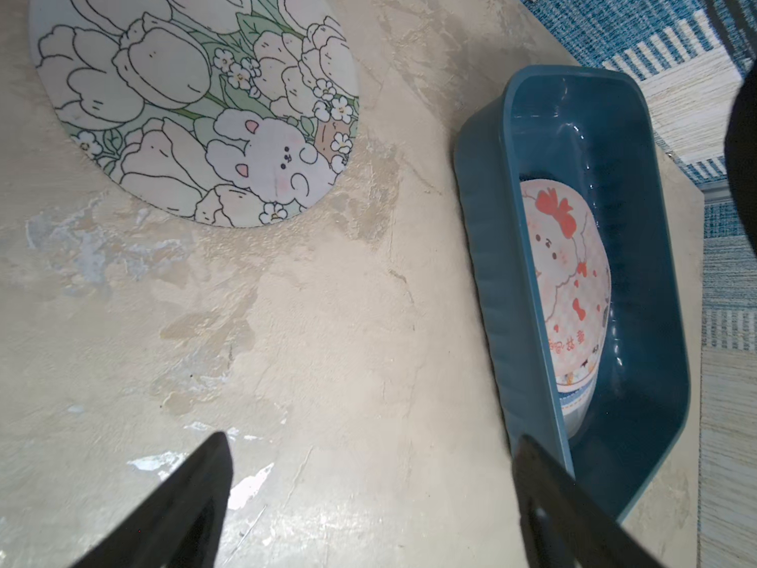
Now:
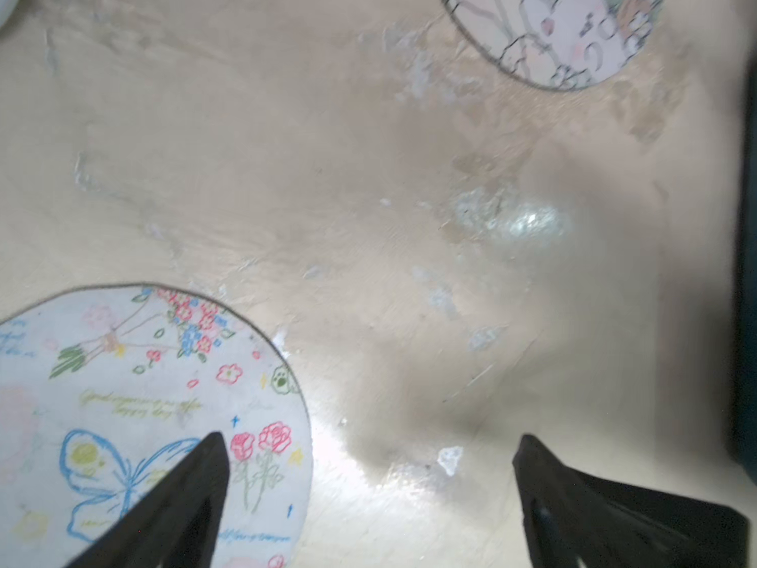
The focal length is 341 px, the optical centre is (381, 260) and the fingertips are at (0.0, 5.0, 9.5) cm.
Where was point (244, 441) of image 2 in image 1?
out of view
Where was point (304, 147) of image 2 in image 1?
out of view
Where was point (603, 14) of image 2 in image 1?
[300, 144]
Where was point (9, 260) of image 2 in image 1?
out of view
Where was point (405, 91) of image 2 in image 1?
[75, 281]
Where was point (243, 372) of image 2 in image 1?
out of view
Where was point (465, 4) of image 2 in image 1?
[134, 173]
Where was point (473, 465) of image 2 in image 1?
out of view
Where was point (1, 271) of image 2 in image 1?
out of view
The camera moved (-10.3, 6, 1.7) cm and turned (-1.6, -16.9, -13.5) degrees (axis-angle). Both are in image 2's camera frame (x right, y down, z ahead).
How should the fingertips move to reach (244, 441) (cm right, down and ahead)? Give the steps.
In image 1: out of view, so can't triangulate
Estimated depth ≈ 17.0 cm
Right of the camera ≈ -6.8 cm
Down from the camera ≈ 8.5 cm
Offset = (right, down, depth) − fingertips = (-6.8, 8.5, 17.0) − (0.0, 5.0, 9.5) = (-6.8, 3.5, 7.5) cm
Between the fingers? no
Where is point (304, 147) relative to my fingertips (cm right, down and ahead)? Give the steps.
In image 1: out of view, so can't triangulate
Estimated depth ≈ 16.9 cm
Right of the camera ≈ -3.8 cm
Down from the camera ≈ -5.2 cm
Offset = (right, down, depth) − fingertips = (-3.8, -5.2, 16.9) − (0.0, 5.0, 9.5) = (-3.8, -10.2, 7.4) cm
Between the fingers? no
